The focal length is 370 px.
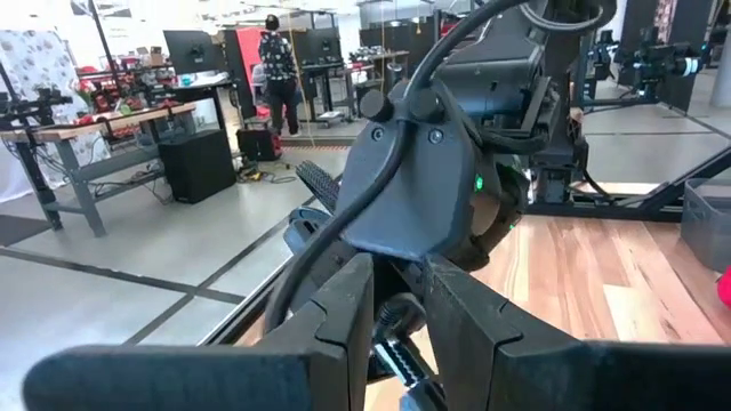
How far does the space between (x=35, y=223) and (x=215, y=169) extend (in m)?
1.648

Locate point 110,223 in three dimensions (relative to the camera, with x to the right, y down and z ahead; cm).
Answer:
(-221.7, 12.4, 315.6)

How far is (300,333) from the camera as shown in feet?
0.200

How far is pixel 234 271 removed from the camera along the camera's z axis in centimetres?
222.5

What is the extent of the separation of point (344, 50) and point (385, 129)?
216.88 inches

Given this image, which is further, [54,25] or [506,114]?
[54,25]

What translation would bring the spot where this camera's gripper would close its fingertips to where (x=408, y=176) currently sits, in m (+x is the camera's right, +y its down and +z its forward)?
(0.007, -0.033, 0.045)

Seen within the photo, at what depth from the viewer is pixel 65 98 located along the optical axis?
114.81 inches

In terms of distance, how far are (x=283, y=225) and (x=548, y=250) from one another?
93.94 inches

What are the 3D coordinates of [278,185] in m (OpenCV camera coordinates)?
(-0.877, -0.228, 3.622)

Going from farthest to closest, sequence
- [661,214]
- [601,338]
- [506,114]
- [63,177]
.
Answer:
[63,177] → [661,214] → [601,338] → [506,114]

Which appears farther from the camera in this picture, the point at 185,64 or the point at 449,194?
the point at 185,64

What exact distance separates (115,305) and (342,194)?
93.42 inches

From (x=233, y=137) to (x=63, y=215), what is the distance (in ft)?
6.047

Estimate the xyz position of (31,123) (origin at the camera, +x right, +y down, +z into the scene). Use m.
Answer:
(-2.606, -0.658, 2.838)

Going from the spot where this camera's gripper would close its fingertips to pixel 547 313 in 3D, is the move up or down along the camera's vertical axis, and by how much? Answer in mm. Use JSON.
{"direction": "down", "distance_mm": 103}

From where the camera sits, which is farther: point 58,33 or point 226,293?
point 58,33

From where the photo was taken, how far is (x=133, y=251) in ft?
8.582

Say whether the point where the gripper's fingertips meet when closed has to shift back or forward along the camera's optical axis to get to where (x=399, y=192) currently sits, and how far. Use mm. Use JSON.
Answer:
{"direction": "forward", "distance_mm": 46}

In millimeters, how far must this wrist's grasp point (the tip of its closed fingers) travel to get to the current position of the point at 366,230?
53

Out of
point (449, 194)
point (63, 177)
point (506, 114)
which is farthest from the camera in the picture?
point (63, 177)

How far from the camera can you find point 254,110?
4.395 metres

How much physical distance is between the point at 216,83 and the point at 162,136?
73.7cm

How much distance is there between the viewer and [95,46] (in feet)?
12.566

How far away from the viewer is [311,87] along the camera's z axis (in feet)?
17.851

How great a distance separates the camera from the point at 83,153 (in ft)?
10.835

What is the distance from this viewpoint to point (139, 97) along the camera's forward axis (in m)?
3.491
